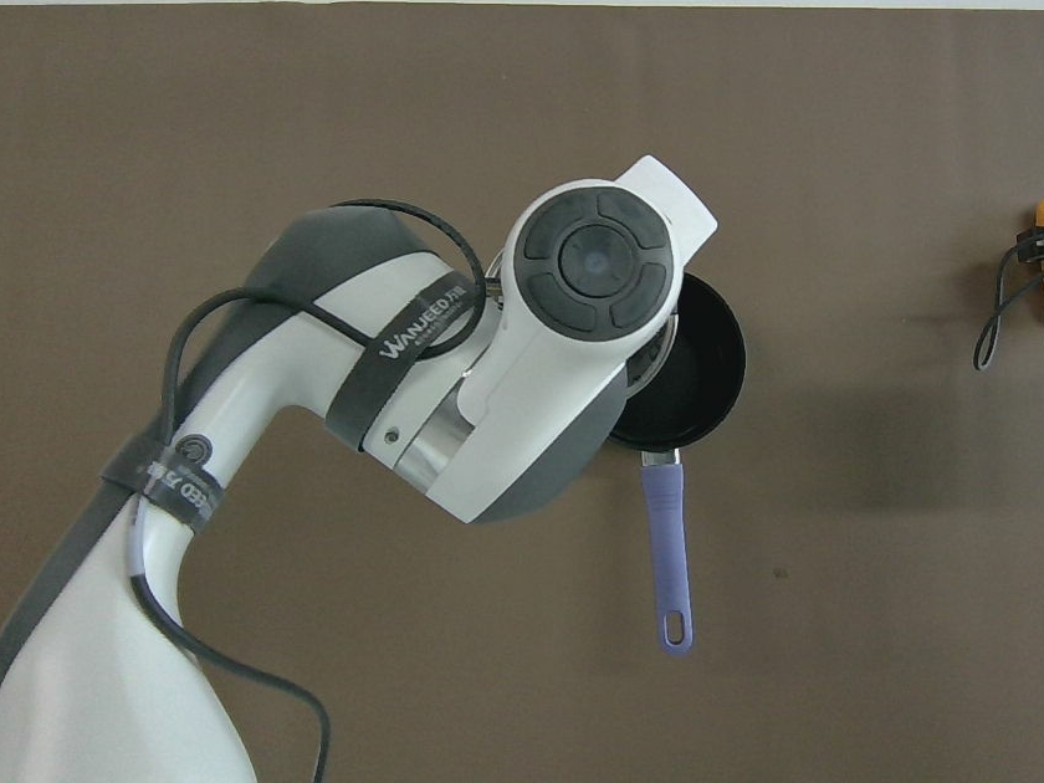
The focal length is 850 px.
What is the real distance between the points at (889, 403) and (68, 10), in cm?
97.5
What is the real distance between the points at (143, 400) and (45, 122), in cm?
32.5
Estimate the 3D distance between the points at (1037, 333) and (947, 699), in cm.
38.0
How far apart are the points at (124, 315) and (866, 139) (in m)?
0.803
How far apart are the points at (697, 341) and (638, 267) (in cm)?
4.1
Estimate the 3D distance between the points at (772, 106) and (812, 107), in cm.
4.3
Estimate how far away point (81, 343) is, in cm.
86.5
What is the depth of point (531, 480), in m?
0.387
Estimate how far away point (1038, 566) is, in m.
0.855
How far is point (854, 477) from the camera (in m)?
0.861
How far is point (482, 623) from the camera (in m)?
0.845
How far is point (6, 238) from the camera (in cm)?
88.8
